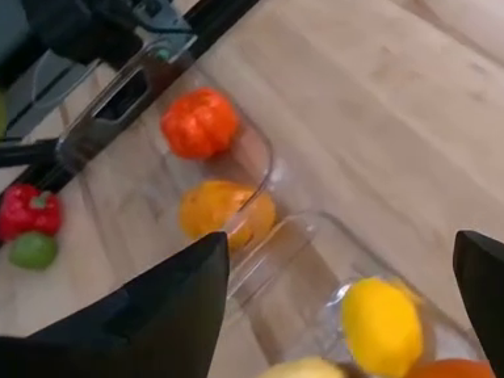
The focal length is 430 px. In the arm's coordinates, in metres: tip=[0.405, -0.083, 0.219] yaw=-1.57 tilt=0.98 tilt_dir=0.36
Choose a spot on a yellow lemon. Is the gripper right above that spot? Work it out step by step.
Yellow lemon: at (381, 319)
Spot straight below the gripper: (483, 359)
Error right in the image ≈ -0.052 m
Error up in the image ≈ 0.021 m
Image right, in the arm's axes = (cos(yaw), sin(yaw)) = (cos(-1.57), sin(-1.57)) = (0.001, -1.000)
Image up, in the arm's axes = (-sin(yaw), cos(yaw)) = (1.000, 0.001)
Move = error right · image right + error up · image up = -0.052 · (0.001, -1.000) + 0.021 · (1.000, 0.001) = (0.021, 0.052) m
Target = tip + move = (0.405, -0.083) + (0.021, 0.052) = (0.426, -0.031) m
Distance to move = √(0.021² + 0.052²) = 0.056 m
Lined up (within 0.02 m)? 0.056 ≥ 0.02, so no
